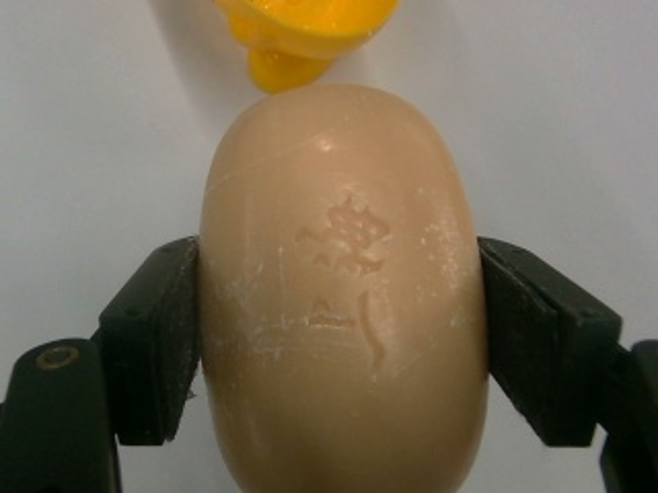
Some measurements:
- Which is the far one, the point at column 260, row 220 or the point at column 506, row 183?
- the point at column 506, row 183
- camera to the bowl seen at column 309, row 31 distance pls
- 132 mm
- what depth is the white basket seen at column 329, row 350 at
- white basket not visible
